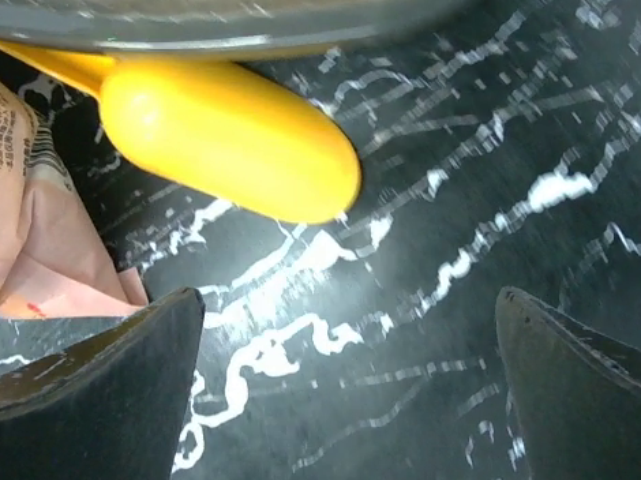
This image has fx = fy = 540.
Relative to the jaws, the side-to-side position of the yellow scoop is 2.3 in to the left.
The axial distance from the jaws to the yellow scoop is 3.6 in.
